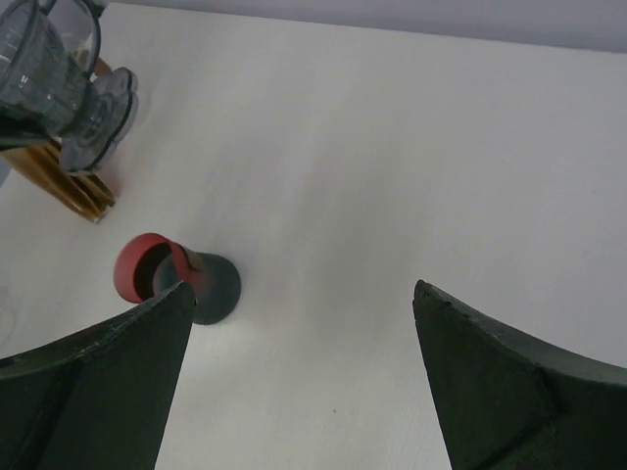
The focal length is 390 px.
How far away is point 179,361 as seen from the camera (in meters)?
0.130

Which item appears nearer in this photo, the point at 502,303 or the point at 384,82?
the point at 502,303

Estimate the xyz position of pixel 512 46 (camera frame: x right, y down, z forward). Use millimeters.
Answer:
(253, -243, 481)

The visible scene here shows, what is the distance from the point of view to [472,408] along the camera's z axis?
0.096 m

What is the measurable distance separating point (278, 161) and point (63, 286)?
37.1cm

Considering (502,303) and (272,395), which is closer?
(502,303)

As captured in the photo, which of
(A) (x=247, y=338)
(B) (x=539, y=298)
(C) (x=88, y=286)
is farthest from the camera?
(C) (x=88, y=286)

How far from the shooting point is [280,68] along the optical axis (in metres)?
0.575

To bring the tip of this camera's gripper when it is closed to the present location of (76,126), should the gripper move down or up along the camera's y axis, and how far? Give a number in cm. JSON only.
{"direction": "up", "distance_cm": 10.5}

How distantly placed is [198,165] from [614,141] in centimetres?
52.0

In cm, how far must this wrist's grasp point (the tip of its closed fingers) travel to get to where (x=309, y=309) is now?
31.0

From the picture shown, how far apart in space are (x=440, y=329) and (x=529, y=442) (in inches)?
1.89

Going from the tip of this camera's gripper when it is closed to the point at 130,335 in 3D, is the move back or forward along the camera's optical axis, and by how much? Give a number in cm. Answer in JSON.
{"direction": "back", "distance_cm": 5.5}

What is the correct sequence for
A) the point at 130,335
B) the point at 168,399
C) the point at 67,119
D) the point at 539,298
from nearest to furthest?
the point at 130,335
the point at 168,399
the point at 67,119
the point at 539,298

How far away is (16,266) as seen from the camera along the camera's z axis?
601 millimetres

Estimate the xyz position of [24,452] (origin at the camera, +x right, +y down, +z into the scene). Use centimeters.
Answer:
(-4.7, 3.5, 6.2)

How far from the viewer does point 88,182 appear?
1.794 ft

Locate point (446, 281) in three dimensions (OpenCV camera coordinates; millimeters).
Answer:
(145, 47, 420)

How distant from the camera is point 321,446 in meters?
0.405

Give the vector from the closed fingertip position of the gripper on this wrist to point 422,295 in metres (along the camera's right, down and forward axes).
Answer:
(0.043, 0.000, -0.012)

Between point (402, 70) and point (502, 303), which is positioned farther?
point (402, 70)

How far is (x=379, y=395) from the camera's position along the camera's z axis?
0.404 metres

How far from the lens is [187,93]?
61.1cm

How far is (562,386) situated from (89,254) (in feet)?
2.066

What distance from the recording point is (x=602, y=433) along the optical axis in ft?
0.184

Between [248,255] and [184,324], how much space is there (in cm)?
36.4

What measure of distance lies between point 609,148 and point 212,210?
0.482 metres
